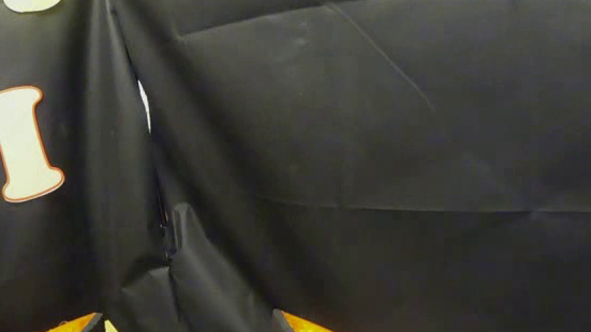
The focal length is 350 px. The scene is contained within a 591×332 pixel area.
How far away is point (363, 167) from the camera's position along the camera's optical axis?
1.922 feet

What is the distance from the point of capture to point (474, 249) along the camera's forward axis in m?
0.53

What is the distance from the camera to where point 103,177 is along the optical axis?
2.588ft

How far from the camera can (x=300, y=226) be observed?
2.188 feet

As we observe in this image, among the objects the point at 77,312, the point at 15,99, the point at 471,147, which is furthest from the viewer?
the point at 77,312

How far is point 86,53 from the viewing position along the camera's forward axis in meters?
0.75

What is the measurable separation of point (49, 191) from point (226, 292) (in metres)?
0.55

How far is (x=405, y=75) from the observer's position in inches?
20.39

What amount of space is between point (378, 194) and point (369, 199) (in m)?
0.02

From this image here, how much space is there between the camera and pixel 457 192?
52.9 cm

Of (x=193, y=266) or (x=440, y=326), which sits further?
(x=193, y=266)

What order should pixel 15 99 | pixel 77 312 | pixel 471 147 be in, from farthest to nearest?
1. pixel 77 312
2. pixel 15 99
3. pixel 471 147

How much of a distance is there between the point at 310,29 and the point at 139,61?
46.1cm

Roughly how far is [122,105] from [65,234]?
422 millimetres

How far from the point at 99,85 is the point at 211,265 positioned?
0.62 metres

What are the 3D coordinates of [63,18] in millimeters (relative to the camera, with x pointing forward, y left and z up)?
(691, 589, 477)

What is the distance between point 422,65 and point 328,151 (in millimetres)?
234

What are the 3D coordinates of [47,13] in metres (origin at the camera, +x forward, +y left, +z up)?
(0.651, 0.619, 0.489)

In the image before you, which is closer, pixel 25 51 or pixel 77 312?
pixel 25 51

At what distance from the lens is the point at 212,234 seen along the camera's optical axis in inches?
32.43

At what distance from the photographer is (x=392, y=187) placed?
573 millimetres

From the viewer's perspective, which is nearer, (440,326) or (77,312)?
(440,326)

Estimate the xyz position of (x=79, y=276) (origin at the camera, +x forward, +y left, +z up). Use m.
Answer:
(0.758, 0.575, -0.357)
